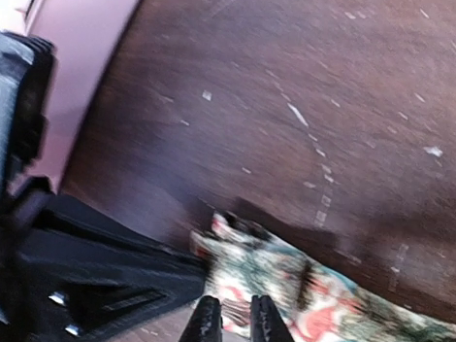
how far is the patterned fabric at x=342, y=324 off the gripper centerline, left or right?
Right by 41 millimeters.
